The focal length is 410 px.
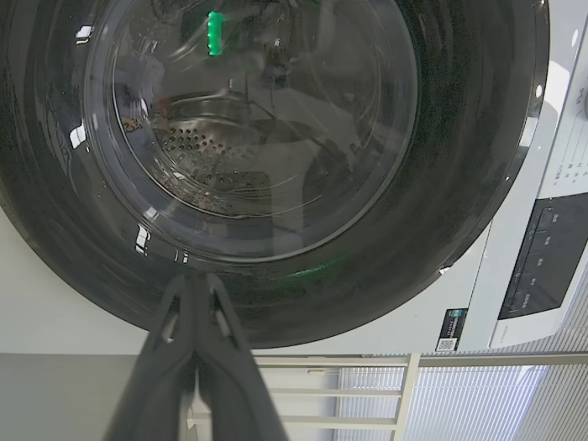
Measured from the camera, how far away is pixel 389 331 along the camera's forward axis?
0.476m

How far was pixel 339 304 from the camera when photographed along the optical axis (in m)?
0.407

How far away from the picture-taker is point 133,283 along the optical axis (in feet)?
1.251

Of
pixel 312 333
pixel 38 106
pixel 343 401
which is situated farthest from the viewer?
pixel 343 401

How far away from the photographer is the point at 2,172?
0.314 meters

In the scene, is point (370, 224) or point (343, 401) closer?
point (370, 224)

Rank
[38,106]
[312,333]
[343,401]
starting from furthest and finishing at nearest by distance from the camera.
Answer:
1. [343,401]
2. [312,333]
3. [38,106]

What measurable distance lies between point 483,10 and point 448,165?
0.117 meters

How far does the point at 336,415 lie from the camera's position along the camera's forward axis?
1674mm

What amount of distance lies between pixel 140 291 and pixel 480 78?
1.121 feet

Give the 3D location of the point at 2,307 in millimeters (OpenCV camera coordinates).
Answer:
(-350, 108, 435)

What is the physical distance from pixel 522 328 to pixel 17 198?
528 mm

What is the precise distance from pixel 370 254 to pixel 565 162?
0.179m

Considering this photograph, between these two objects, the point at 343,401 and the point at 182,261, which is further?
the point at 343,401

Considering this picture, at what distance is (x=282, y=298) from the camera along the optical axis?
406 mm

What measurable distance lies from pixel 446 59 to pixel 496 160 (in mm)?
89

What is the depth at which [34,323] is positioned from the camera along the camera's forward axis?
44.8cm

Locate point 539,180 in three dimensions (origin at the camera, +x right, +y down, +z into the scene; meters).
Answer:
(0.209, -0.035, 0.400)

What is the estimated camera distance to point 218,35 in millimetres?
352

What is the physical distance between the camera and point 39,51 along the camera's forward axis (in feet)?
0.930

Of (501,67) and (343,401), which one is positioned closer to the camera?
(501,67)

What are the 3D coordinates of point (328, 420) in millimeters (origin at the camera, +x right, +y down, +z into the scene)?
(128, 776, 1650)

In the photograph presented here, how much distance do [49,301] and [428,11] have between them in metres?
0.471
